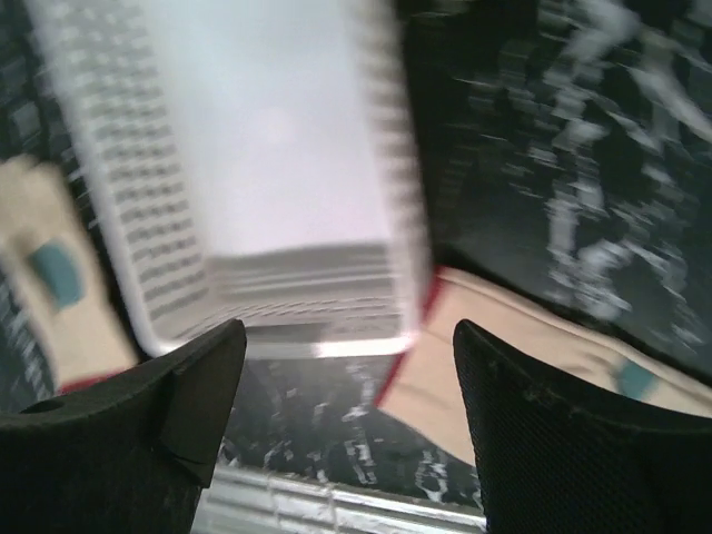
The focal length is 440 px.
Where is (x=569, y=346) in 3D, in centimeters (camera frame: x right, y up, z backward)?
(13.9, -4.9, -28.4)

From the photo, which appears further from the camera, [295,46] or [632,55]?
[295,46]

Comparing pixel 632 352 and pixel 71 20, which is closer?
pixel 632 352

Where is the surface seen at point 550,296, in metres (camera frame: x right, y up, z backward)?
(0.129, -0.017, -0.291)

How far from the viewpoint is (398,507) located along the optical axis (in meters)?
0.381

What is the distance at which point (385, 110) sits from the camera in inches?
11.41

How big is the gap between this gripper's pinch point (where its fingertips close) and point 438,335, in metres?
0.177

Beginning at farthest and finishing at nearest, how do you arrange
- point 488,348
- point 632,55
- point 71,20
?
point 71,20, point 632,55, point 488,348

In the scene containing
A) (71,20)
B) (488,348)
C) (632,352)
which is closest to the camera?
(488,348)

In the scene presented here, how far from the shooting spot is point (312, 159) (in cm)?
32.4

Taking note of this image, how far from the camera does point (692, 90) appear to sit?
237 millimetres

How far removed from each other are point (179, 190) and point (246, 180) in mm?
68

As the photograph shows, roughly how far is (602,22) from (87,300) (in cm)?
48.6

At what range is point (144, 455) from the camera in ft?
0.256

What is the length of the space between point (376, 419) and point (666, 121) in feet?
0.951

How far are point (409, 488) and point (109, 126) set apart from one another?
376 mm

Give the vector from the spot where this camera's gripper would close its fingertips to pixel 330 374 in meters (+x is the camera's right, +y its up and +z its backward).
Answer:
(-0.019, -0.068, -0.222)

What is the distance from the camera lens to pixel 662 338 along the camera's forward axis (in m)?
0.273

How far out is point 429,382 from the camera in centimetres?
33.1

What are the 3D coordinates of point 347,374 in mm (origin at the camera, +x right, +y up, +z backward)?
(-8, -86, -365)

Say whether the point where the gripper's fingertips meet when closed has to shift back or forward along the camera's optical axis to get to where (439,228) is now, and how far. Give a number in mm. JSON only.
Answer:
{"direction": "forward", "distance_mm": 157}

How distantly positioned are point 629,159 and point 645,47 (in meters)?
0.061

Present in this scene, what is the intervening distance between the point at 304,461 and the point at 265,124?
0.984 ft

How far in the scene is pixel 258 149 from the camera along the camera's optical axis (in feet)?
1.110

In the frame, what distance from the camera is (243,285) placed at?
0.378m

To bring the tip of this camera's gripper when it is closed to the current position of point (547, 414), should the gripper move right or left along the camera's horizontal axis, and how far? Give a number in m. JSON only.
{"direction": "right", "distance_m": 0.037}

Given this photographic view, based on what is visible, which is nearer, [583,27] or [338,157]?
[583,27]
